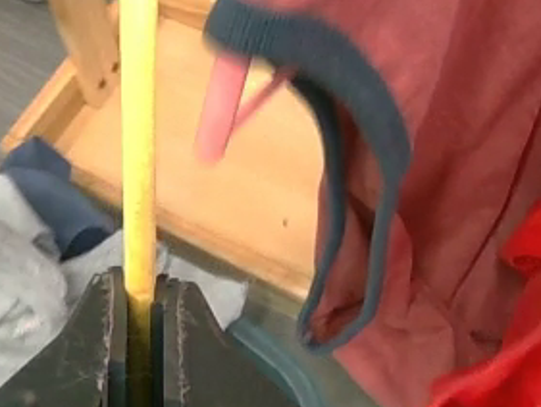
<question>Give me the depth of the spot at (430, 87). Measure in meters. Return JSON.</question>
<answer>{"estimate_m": 0.294}</answer>
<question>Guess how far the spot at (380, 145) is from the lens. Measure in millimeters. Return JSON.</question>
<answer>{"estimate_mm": 288}</answer>
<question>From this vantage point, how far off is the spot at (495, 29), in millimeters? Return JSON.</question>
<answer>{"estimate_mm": 389}</answer>
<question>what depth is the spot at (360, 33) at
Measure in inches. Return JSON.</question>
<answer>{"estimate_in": 9.5}</answer>
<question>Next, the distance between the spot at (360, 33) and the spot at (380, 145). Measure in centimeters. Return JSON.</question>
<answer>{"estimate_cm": 5.8}</answer>
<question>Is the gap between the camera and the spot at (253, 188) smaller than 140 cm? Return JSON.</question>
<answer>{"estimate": true}</answer>
